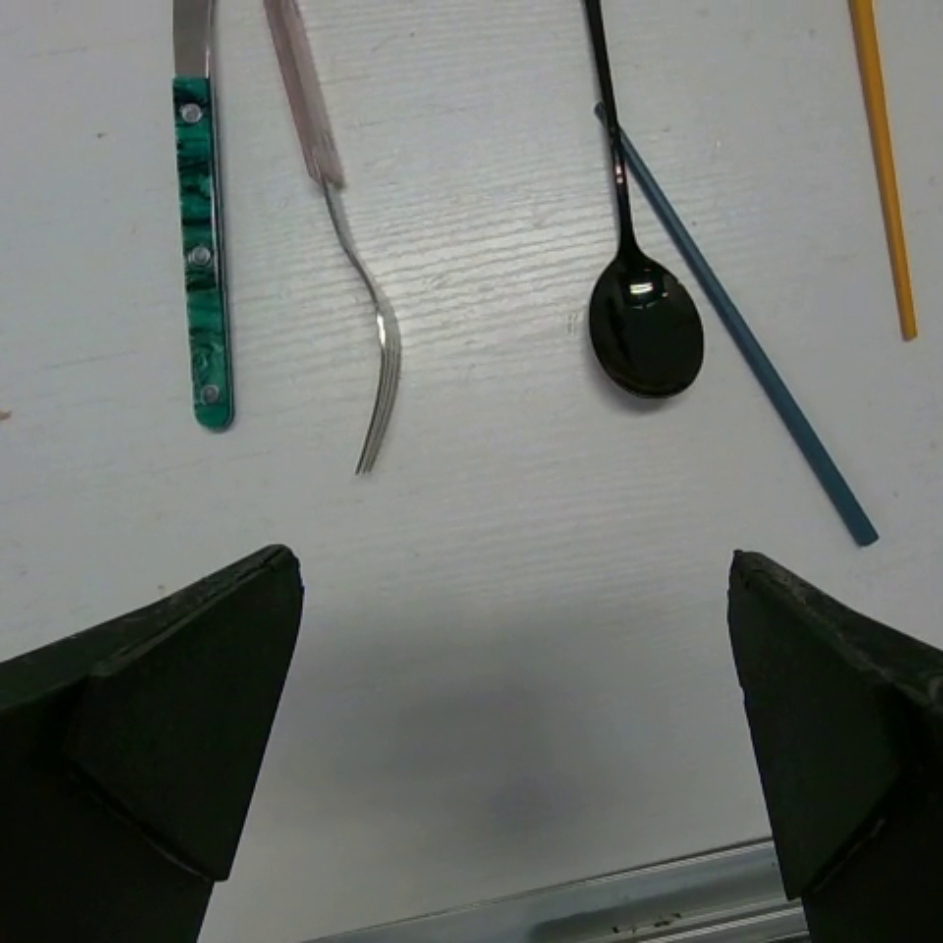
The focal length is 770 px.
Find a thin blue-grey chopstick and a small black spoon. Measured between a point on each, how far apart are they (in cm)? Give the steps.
Thin blue-grey chopstick: pixel (826, 472), depth ≈ 28.4 cm
Small black spoon: pixel (643, 319), depth ≈ 26.0 cm
Gap in the image plane ≈ 8.7 cm
Depth gap = 28.4 - 26.0 = 2.4 cm
Distance = √(gap in the image plane² + depth gap²) = √(8.7² + 2.4²) = 9.0 cm
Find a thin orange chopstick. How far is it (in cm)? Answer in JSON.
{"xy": [871, 99], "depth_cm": 27.8}
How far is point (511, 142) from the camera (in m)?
0.271
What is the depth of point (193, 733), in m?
0.106
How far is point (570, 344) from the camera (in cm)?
27.7
